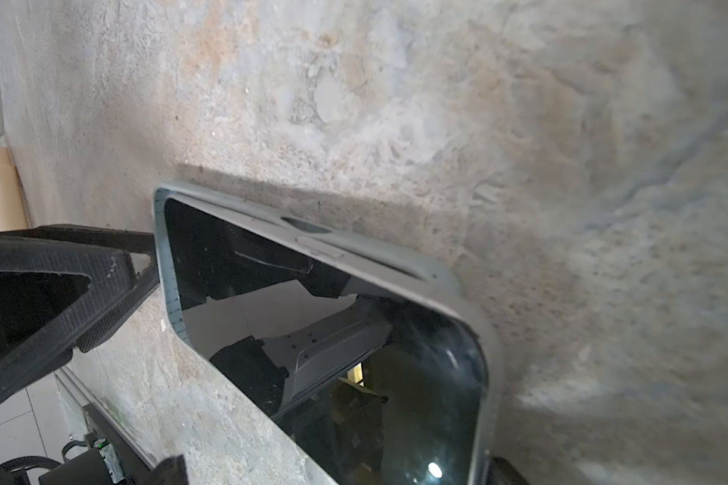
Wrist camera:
* **alignment offset from the gripper's centerline to the phone located at (x=331, y=363):** Right: 3 millimeters, up: 7 millimeters.
* **tool tip to the phone located at (x=331, y=363) along axis:** 31 millimeters.
